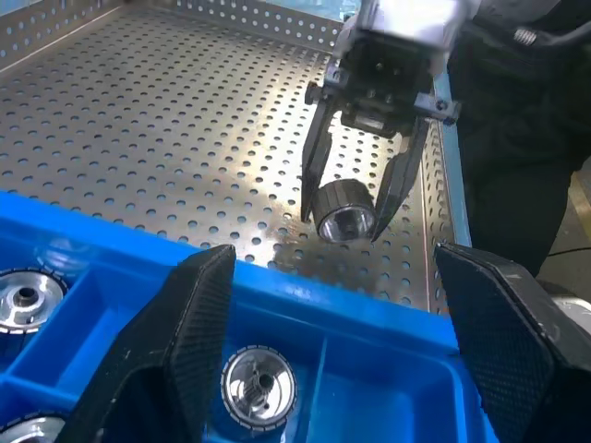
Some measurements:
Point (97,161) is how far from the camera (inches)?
10.9
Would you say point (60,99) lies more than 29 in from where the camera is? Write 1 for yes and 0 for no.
0
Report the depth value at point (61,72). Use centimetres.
35.1
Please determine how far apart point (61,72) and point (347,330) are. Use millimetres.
375
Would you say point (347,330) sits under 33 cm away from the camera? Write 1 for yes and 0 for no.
1
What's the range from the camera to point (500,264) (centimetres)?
7.8
